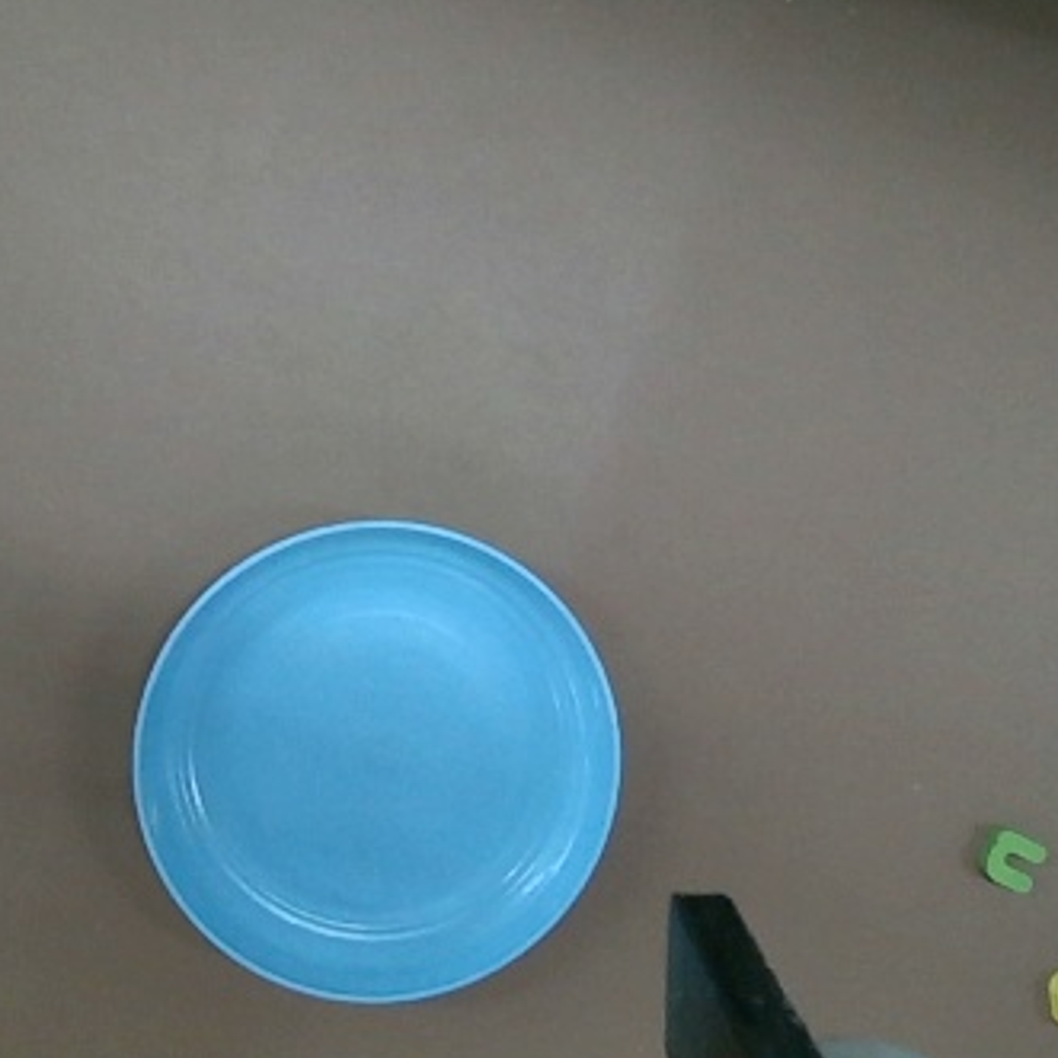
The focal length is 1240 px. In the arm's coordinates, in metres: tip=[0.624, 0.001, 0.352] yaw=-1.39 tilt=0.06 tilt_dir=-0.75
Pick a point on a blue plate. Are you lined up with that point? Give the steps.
Blue plate: pixel (378, 749)
Spot straight below the gripper: (317, 563)
Gap right in the image ≈ 0.024 m
Gap up in the image ≈ -0.081 m
Image right, in the arm's axes = (cos(yaw), sin(yaw)) = (cos(-1.39), sin(-1.39)) = (0.180, -0.984)
Image up, in the arm's axes = (-sin(yaw), cos(yaw)) = (0.984, 0.180)
Move = gap right · image right + gap up · image up = 0.024 · (0.180, -0.984) + (-0.081) · (0.984, 0.180) = (-0.075, -0.038) m
Goal = tip + move = (0.624, 0.001) + (-0.075, -0.038) = (0.549, -0.037) m
Length of the move = √((-0.075)² + (-0.038)²) = 0.084 m
Lined up (within 0.02 m)? 0.084 ≥ 0.02, so no
